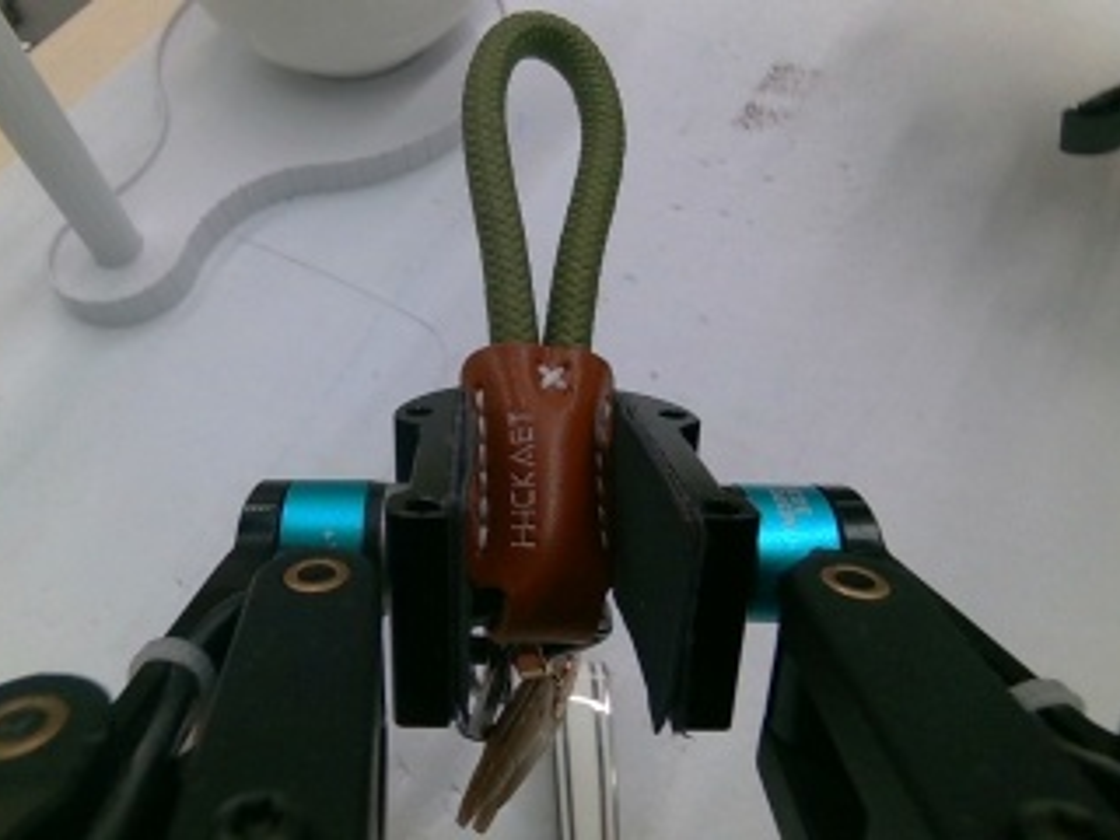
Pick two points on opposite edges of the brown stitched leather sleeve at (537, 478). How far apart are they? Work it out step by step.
Actual size ≈ 3.6 cm
Endpoints: (537, 348), (537, 642)
Size in the image = 642 - 348 = 294 px
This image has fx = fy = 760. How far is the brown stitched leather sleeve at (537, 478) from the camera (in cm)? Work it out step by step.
Depth = focal length * actual size / size in the image = 760 * 3.6 / 294 = 9.3 cm
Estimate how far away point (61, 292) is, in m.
0.29
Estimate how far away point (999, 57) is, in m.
0.34
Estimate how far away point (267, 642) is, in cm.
6.1
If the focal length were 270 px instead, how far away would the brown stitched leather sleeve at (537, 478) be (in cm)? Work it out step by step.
Depth = focal length * actual size / size in the image = 270 * 3.6 / 294 = 3.3 cm
